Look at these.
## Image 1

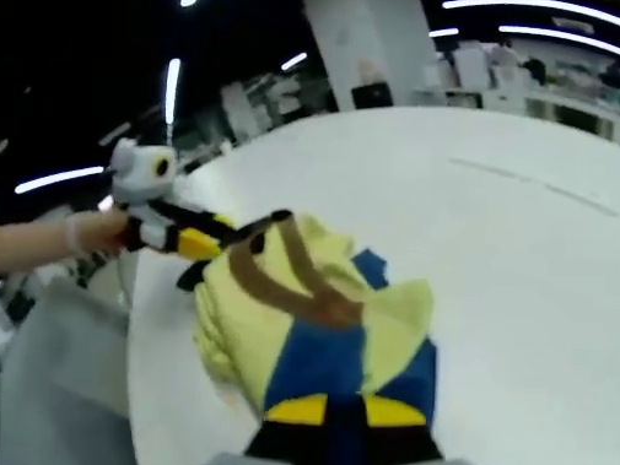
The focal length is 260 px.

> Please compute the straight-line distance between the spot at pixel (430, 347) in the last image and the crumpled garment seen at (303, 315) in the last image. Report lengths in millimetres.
78 mm
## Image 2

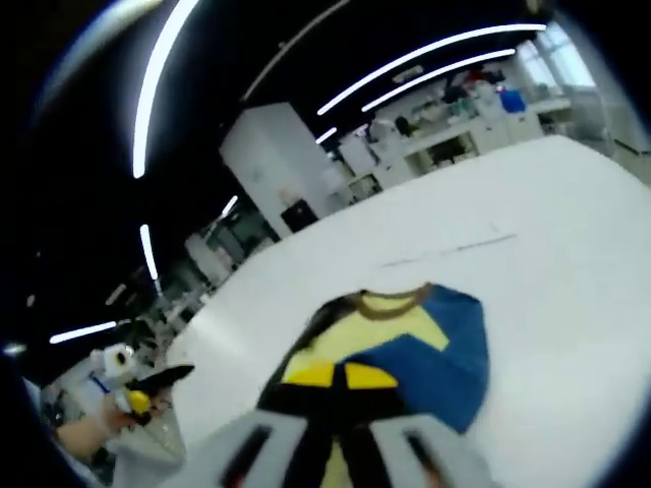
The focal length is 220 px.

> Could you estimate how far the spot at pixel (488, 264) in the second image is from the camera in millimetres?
261 mm
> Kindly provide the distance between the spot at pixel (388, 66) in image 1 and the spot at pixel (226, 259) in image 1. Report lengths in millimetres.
2833 mm
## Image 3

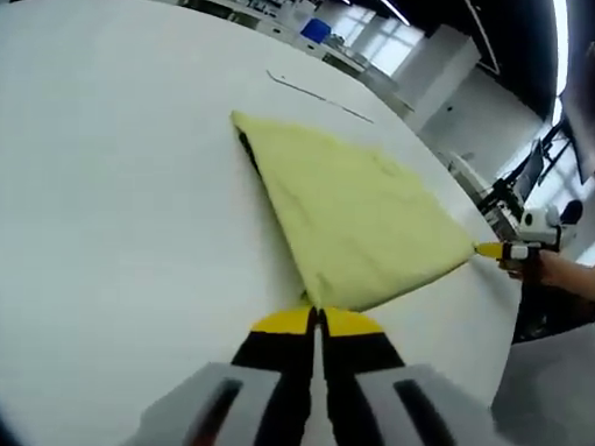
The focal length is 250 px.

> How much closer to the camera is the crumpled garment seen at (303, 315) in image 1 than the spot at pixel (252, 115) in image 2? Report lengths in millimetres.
2150 mm
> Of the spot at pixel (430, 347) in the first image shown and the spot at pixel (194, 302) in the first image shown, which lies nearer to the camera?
the spot at pixel (430, 347) in the first image shown
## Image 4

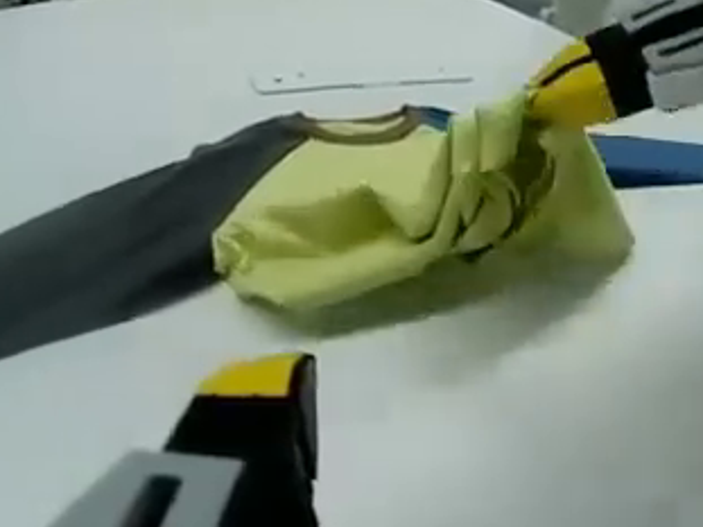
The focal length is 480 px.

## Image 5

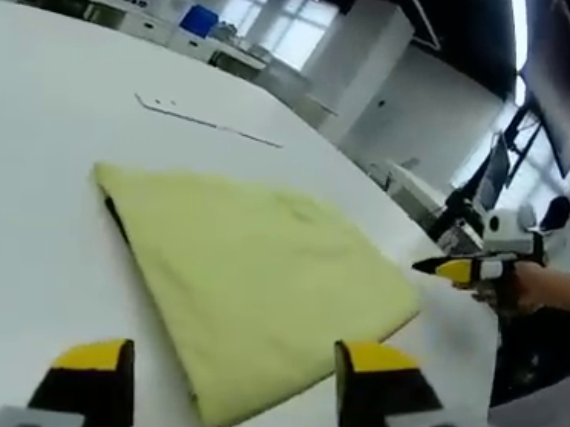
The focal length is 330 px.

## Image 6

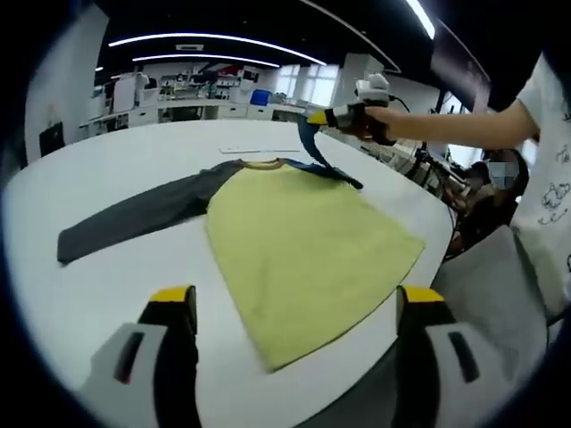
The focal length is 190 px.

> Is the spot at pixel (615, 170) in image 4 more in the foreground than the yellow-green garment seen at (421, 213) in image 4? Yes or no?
no
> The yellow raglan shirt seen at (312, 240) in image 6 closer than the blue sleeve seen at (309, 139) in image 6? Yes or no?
yes
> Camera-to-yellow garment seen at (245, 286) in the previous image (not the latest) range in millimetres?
234 mm
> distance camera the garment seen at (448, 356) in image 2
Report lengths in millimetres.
186 mm
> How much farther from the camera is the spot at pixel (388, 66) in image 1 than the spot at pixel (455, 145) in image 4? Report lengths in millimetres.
1966 mm
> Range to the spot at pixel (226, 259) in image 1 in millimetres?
181 mm
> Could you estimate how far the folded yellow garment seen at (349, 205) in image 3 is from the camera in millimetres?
228 mm
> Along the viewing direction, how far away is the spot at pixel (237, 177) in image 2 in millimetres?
3024 mm
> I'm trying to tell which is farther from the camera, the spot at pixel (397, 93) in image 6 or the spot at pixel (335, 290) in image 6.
the spot at pixel (397, 93) in image 6
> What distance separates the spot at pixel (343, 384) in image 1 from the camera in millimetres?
110 mm
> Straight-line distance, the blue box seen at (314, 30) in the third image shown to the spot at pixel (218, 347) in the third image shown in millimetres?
2850 mm
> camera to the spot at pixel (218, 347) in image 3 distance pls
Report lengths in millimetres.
104 mm
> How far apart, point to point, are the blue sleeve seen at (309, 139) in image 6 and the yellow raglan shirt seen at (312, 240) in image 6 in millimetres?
239 mm
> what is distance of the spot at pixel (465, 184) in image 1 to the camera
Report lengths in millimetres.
307 mm
